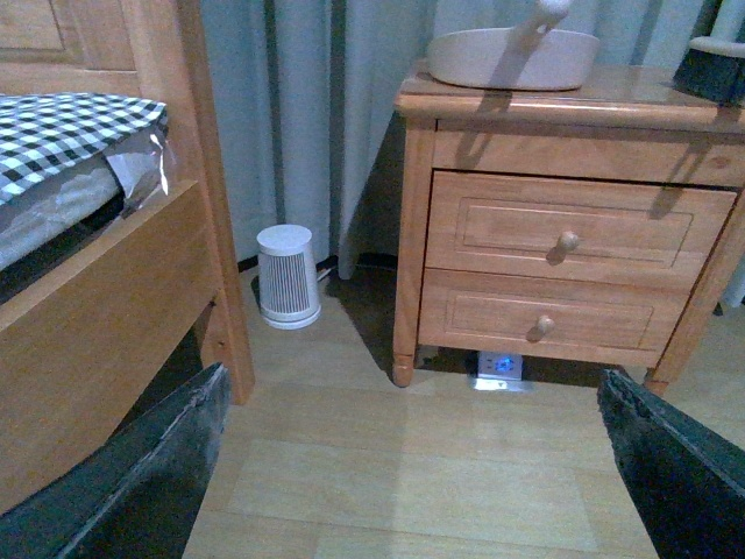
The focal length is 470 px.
Query: To get my fingers lined up with the black-and-white checked cloth at 50,133, which way and how far do I move sideways (centimeters)? Leave out the unit. Count right as positive.
Result: -27.9
Query: If the gripper moves 20 centimeters in the direction it points, is it still short of the black-and-white checked cloth at 50,133, or not? Return a boolean.
Result: true
